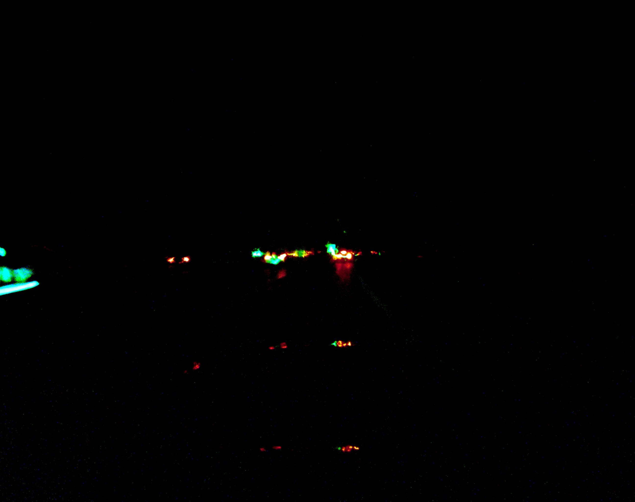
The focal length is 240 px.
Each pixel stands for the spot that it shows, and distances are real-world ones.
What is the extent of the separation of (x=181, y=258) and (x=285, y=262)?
341 inches

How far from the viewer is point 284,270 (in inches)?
730

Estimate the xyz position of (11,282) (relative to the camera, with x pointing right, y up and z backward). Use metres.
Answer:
(-15.08, -1.58, -11.55)

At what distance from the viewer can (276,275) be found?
15.1 meters

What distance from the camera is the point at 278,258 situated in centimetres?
2159

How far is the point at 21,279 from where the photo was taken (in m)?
12.0

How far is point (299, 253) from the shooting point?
5503 centimetres

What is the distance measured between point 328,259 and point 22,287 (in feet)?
196

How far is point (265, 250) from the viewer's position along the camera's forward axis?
848 inches

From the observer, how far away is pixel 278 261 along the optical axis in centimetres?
2153

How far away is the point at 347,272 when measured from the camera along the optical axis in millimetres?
16539

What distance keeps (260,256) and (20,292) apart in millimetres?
13721

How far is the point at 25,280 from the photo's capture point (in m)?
12.0

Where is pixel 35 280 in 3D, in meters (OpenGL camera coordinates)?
(-15.19, -1.60, -12.59)

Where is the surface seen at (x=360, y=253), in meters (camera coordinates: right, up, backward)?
(9.05, -0.82, -54.90)
